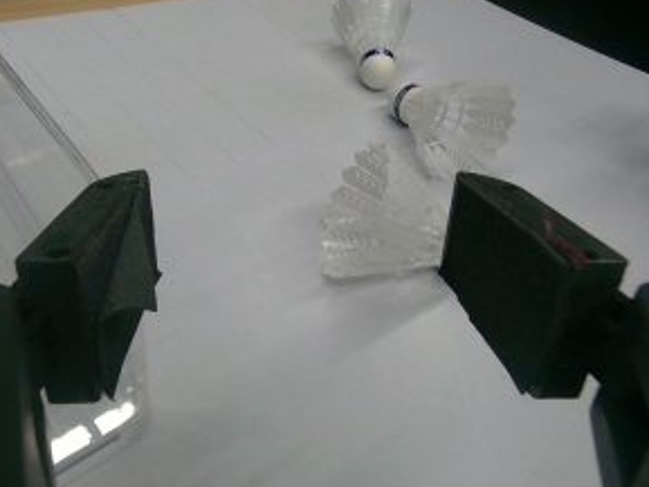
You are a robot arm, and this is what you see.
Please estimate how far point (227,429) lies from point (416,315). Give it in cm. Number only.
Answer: 10.0
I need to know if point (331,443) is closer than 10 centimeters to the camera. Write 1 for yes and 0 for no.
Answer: 0
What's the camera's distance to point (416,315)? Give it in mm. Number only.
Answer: 225
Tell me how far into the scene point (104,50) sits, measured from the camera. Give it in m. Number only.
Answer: 0.337
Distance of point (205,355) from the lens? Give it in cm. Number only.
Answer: 18.5
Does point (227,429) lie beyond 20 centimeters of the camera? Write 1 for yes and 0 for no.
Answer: 0
